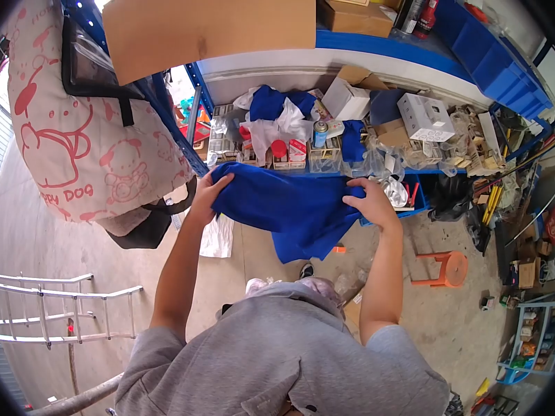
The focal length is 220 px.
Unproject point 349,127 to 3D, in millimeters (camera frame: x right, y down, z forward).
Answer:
(342, -381, 929)

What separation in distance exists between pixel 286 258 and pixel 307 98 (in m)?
0.751

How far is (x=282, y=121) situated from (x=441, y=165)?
0.989m

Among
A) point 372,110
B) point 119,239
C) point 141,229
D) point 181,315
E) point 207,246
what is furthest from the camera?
point 207,246

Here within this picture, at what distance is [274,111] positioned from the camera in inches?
34.69

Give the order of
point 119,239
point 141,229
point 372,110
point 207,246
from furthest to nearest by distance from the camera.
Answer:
point 207,246 → point 372,110 → point 141,229 → point 119,239

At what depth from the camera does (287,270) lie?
1673 millimetres

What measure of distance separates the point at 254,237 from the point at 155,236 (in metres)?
1.146

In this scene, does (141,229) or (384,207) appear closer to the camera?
(384,207)

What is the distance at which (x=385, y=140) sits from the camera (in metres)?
0.971

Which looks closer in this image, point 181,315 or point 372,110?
point 181,315

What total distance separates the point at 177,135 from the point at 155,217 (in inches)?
11.01

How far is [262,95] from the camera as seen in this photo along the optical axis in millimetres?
865

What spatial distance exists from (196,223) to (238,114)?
0.708 m

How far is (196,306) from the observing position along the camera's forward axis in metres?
1.534

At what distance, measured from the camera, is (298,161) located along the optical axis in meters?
0.921

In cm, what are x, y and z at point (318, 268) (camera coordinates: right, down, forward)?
(33.0, 48.6, 164.8)

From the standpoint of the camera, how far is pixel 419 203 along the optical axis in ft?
4.169

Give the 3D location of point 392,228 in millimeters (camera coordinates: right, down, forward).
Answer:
(240, 43, 399)

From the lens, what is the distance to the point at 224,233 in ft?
5.544

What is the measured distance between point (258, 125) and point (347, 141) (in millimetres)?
414

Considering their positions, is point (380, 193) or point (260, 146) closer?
point (380, 193)

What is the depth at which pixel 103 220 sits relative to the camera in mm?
405
